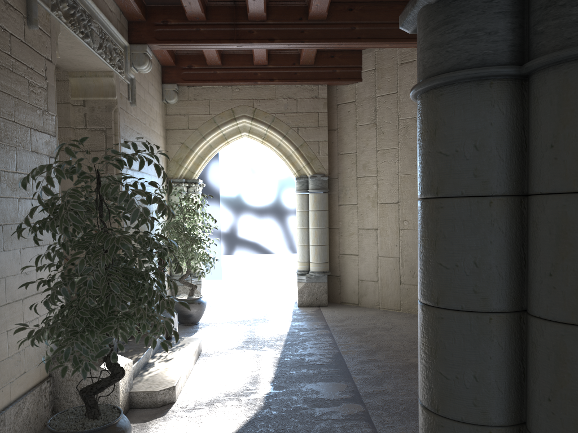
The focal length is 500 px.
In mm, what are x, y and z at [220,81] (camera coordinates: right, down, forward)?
(-868, -2023, 6381)

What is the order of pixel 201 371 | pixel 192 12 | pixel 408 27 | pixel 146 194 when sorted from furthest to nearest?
pixel 192 12, pixel 201 371, pixel 146 194, pixel 408 27

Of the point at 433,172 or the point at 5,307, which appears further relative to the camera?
the point at 5,307

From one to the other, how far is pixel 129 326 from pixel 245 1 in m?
3.71

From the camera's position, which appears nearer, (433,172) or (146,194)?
(433,172)

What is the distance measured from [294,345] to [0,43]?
11.0 feet

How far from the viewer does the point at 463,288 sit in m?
1.01

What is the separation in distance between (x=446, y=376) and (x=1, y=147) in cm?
246

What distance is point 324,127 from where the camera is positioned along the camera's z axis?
660 cm

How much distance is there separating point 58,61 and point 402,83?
151 inches

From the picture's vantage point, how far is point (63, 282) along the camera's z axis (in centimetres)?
220

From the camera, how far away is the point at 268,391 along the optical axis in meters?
3.54

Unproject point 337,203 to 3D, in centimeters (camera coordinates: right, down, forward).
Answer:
(67, -49, 681)

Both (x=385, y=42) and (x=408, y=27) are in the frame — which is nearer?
(x=408, y=27)

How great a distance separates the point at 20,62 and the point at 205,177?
568cm

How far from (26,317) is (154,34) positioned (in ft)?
10.6

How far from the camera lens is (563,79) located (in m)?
0.87

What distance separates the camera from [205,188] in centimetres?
844

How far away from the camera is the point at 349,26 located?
4939mm

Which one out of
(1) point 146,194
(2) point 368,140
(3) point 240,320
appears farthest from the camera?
(2) point 368,140

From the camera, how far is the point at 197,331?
5415 mm

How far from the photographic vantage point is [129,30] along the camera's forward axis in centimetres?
487

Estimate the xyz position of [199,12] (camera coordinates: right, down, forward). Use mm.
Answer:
(-838, -2130, 4686)
